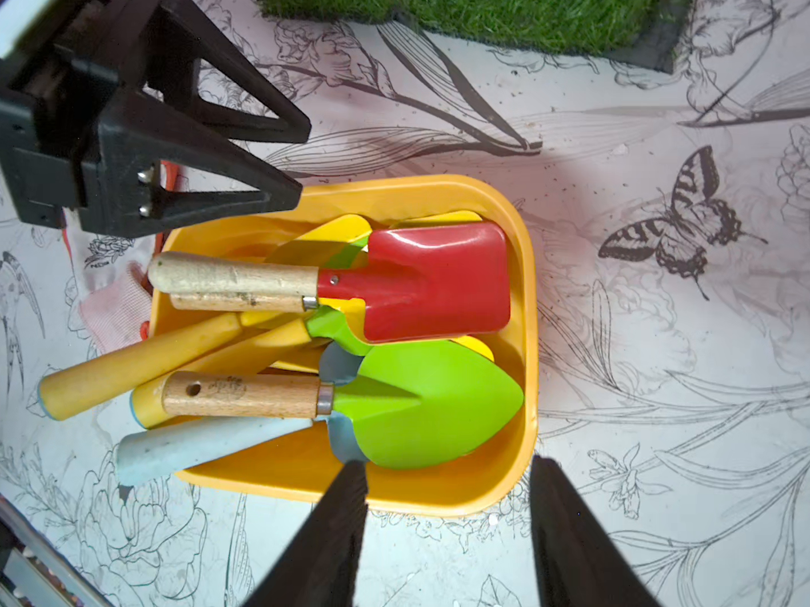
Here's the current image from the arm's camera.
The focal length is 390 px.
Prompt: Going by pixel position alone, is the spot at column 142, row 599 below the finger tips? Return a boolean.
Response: True

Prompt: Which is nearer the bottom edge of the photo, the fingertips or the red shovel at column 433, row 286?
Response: The fingertips

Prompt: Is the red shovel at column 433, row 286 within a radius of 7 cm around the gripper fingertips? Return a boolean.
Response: False

